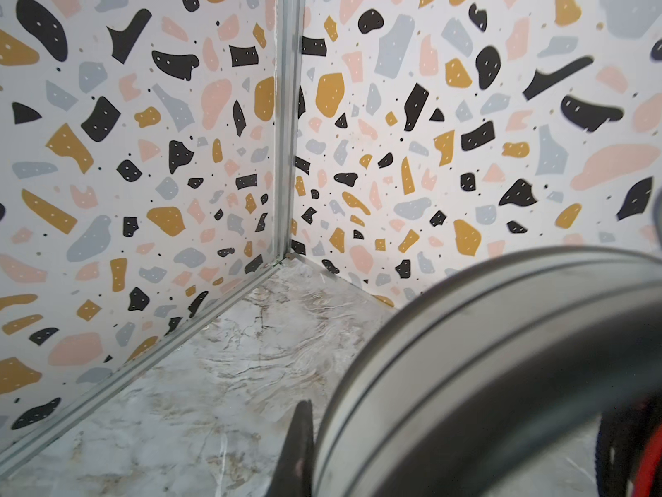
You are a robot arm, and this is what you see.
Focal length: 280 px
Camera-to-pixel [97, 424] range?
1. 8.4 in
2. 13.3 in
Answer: 2.
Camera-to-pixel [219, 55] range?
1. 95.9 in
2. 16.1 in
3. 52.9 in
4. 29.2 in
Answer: 2.
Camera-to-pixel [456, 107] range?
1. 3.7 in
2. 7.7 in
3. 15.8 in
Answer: 3.
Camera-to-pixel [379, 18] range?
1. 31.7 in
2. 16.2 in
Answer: 2.
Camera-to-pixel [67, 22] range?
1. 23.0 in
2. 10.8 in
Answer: 2.
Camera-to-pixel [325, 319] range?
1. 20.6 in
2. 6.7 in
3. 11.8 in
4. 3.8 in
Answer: 1.
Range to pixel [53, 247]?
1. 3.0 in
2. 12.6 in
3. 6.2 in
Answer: 2.
